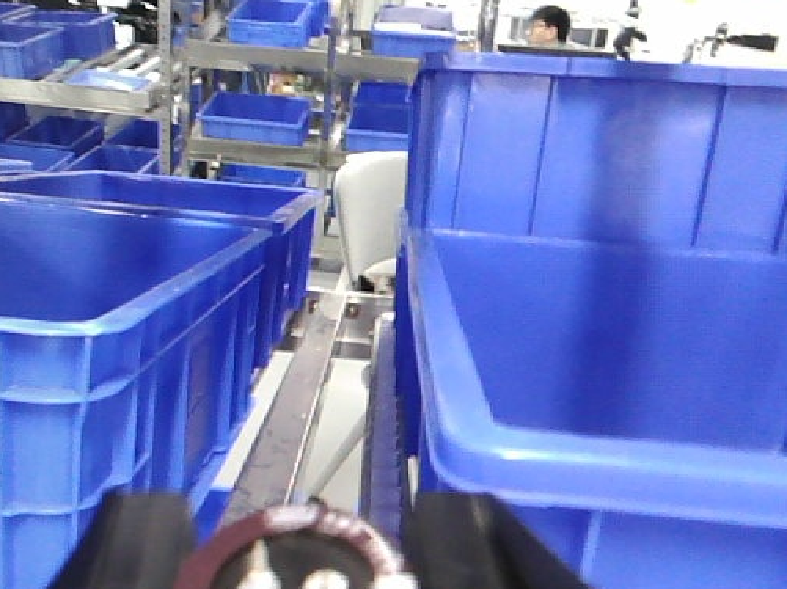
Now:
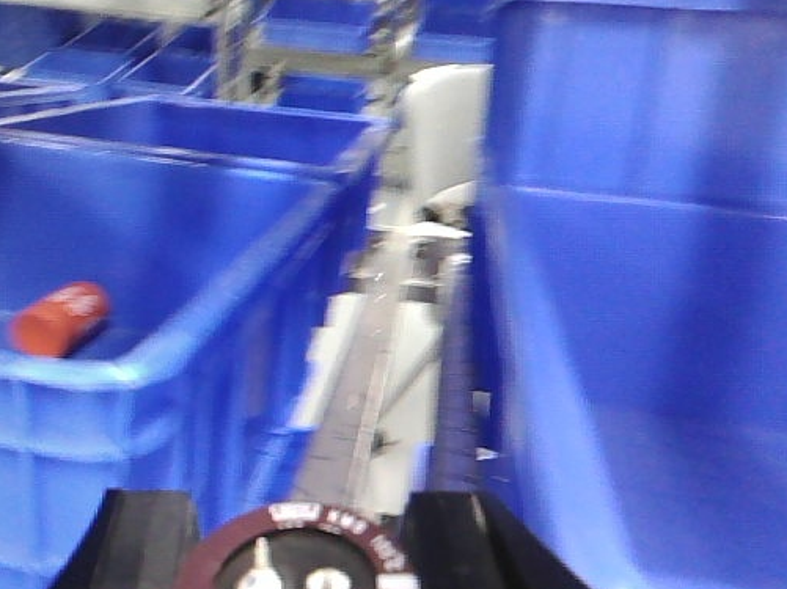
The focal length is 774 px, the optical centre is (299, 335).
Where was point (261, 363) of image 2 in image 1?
[205, 375]
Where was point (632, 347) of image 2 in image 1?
[541, 371]
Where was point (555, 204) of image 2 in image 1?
[466, 244]
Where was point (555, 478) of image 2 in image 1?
[448, 389]
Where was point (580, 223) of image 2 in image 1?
[488, 260]
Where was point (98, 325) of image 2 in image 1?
hidden
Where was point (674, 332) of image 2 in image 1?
[576, 355]
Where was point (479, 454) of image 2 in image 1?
[409, 468]
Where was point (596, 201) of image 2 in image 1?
[501, 240]
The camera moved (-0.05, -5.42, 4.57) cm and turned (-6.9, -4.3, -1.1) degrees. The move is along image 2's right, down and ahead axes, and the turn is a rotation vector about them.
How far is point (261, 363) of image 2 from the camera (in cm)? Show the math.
Match in image 1: (205, 375)
Lens distortion: small
With the camera's turn undone = (205, 375) rotated by (6.9, 4.3, 1.1) degrees = (264, 280)
Shift in y = 280 - 363 = -83 px
Pixels from centre = 280 - 335 = -55 px
Depth = (focal length · move down - pixels from centre · move ahead) / shift = (774 · (-5.42) - (-55) · 4.57) / (-83) = (-4195.08 - (-251.35)) / (-83) = -3943.73 / (-83) = 47.5 cm
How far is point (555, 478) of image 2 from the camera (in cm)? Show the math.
Match in image 1: (448, 389)
Lens distortion: small
With the camera's turn undone = (448, 389) rotated by (6.9, 4.3, 1.1) degrees = (509, 299)
Shift in y = 299 - 478 = -179 px
Pixels from centre = 299 - 335 = -36 px
Depth = (focal length · move down - pixels from centre · move ahead) / shift = (774 · (-5.42) - (-36) · 4.57) / (-179) = (-4195.08 - (-164.52)) / (-179) = -4030.56 / (-179) = 22.5 cm
